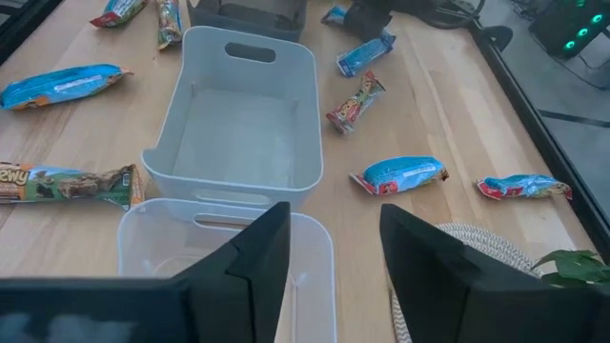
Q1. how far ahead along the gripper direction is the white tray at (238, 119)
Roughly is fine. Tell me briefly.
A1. About 11 inches.

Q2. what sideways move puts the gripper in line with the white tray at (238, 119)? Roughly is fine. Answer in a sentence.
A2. It comes to 4 inches to the left.

